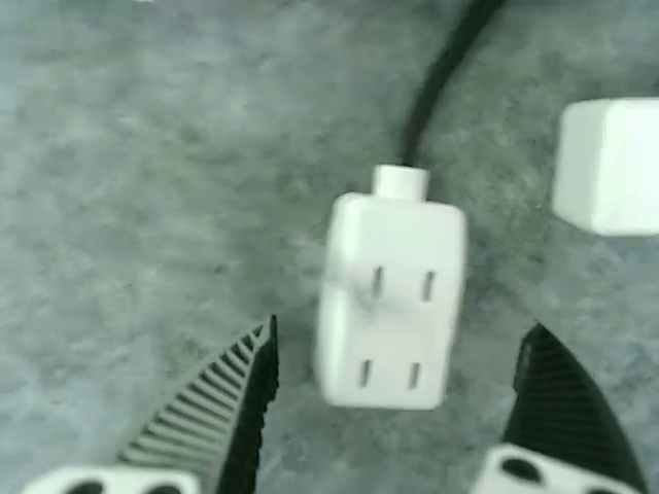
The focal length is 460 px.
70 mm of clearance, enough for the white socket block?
yes
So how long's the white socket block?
I make the white socket block about 59 mm.
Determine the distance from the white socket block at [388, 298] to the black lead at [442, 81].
Straight line: 55 mm.
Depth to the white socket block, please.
Maybe 110 mm.
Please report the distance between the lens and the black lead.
About 115 mm.
